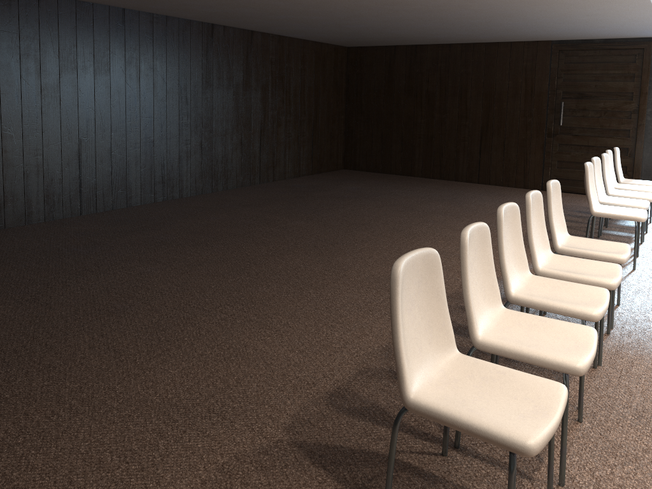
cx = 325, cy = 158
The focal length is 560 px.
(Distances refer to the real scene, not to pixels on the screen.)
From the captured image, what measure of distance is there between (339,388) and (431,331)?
92 cm

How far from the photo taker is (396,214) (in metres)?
7.07

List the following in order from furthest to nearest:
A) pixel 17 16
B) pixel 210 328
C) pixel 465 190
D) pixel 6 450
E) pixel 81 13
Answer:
pixel 465 190, pixel 81 13, pixel 17 16, pixel 210 328, pixel 6 450

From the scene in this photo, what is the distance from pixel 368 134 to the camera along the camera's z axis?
36.1 feet

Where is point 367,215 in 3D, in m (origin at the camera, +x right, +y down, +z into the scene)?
(0.51, 0.71, 6.94)

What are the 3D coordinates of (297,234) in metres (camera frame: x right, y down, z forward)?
(-0.31, 0.81, 5.89)

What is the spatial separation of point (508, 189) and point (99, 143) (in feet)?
20.9

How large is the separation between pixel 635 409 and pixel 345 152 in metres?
8.82

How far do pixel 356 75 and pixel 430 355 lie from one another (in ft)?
30.5

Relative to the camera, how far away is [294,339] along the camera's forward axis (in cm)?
335

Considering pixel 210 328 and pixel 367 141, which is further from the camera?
pixel 367 141

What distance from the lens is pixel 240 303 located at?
3905mm

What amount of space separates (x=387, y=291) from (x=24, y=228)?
3965mm

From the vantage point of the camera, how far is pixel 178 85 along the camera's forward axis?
24.9 ft

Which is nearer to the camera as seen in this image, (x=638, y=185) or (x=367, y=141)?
(x=638, y=185)

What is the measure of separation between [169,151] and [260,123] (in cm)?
193

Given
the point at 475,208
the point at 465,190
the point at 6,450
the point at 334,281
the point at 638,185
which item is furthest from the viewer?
the point at 465,190

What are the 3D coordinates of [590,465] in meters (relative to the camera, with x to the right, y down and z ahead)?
(1.07, 1.24, 2.25)

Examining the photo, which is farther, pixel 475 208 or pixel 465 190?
pixel 465 190

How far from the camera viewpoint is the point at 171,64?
7.46m

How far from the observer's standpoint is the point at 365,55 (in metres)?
10.9

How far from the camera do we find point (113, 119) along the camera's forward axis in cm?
679

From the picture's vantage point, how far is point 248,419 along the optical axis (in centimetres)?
250
